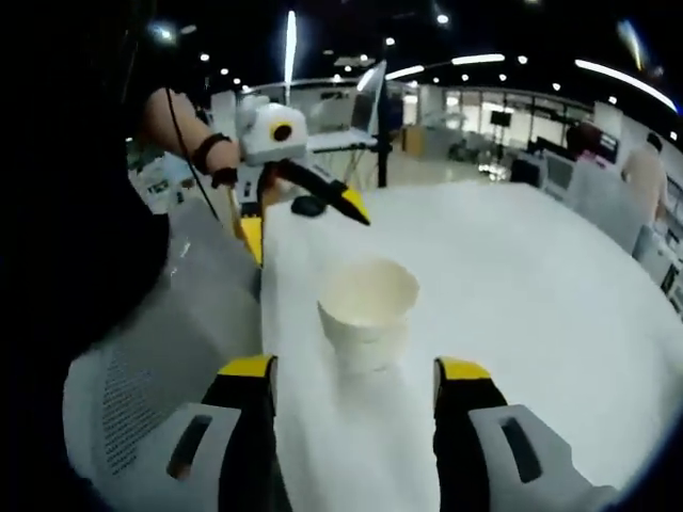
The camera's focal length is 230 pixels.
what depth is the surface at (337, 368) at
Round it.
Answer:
roughly 0.2 m
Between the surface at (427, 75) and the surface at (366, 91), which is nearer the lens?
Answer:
the surface at (366, 91)
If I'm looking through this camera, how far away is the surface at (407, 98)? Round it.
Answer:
roughly 4.3 m
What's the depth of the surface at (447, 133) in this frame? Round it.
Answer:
roughly 4.0 m
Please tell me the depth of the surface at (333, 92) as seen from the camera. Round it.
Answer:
roughly 4.5 m
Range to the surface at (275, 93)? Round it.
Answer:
roughly 4.3 m
